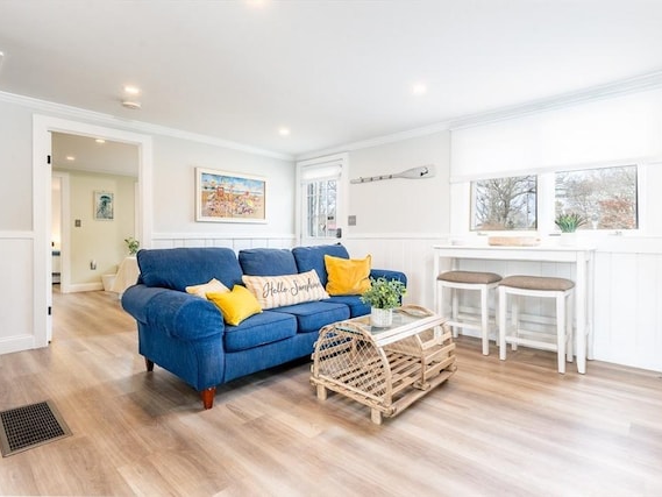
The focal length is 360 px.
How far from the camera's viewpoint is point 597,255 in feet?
9.65

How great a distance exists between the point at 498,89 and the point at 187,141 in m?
3.40

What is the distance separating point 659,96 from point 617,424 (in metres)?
2.43

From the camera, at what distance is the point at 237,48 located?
2.39m

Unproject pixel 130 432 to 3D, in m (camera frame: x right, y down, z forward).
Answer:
(-1.03, 0.95, 1.93)

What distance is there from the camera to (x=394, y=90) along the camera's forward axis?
303 centimetres

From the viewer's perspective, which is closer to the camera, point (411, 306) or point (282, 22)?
point (282, 22)

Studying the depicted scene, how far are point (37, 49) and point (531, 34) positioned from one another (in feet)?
10.3

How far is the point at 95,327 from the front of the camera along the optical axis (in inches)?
165

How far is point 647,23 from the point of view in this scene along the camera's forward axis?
201 cm

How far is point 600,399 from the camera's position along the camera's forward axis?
7.25ft

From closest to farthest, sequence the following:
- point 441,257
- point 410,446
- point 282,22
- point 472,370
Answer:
point 410,446
point 282,22
point 472,370
point 441,257

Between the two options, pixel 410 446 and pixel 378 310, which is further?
pixel 378 310

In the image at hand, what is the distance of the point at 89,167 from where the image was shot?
6.55m

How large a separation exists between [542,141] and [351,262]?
2.08m

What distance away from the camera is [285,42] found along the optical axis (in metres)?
2.31

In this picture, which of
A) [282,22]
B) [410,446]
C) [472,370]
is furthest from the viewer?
[472,370]

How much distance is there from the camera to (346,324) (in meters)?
2.26

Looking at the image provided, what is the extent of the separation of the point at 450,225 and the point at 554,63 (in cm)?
172

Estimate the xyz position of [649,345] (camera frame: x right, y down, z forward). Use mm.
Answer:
(2459, 744, 2694)

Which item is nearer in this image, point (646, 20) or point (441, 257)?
point (646, 20)

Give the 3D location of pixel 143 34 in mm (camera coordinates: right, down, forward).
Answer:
(-1130, -1296, 2252)

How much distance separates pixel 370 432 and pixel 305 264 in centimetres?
186
